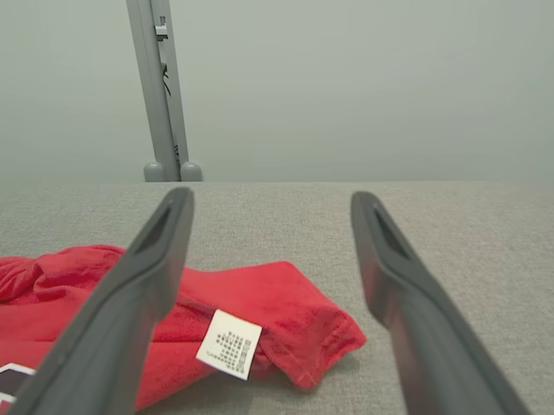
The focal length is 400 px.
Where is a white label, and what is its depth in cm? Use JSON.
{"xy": [230, 342], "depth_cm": 19.7}
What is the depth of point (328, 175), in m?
0.755
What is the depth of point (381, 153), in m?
0.725
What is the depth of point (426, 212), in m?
0.392
